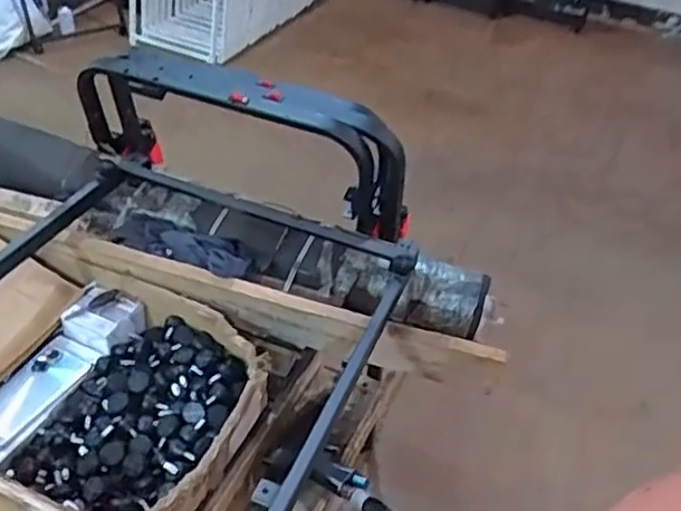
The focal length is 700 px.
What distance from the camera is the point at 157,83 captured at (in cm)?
104.6

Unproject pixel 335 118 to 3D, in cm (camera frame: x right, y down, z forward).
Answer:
(-0.7, -18.9, 96.8)

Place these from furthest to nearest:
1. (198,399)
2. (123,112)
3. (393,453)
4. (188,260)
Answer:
(393,453)
(123,112)
(188,260)
(198,399)

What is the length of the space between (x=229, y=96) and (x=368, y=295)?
0.354 meters

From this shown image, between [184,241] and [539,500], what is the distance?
120.8 centimetres

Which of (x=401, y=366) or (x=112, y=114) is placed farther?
(x=112, y=114)

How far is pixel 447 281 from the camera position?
1.001 m

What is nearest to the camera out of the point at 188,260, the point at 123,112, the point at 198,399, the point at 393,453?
the point at 198,399

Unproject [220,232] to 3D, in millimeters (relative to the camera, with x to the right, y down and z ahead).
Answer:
(-178, -34, 1041)

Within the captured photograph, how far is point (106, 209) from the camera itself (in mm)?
1094

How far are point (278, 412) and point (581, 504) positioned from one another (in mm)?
1099

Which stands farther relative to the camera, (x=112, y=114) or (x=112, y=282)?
(x=112, y=114)

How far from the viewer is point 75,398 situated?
90.8cm

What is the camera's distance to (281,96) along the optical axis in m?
1.011

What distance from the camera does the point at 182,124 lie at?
3.817ft

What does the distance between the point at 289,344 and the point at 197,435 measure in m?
0.264

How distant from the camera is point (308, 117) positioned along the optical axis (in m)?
0.961

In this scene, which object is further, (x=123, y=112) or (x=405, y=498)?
(x=405, y=498)

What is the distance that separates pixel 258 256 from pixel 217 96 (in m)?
0.241

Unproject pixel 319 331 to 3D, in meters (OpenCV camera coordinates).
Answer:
(-0.029, 0.108, 0.992)

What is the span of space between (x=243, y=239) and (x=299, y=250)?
0.092m

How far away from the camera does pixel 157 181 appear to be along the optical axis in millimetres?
1086

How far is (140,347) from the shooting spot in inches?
38.25
